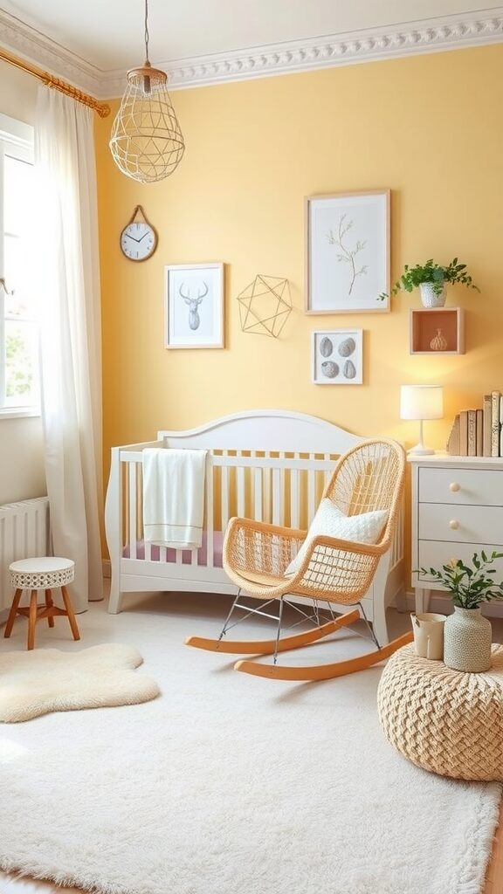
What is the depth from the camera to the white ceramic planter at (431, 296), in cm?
366.2
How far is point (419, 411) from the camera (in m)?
3.607
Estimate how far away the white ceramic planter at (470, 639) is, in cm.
234.8
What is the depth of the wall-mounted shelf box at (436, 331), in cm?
376.2
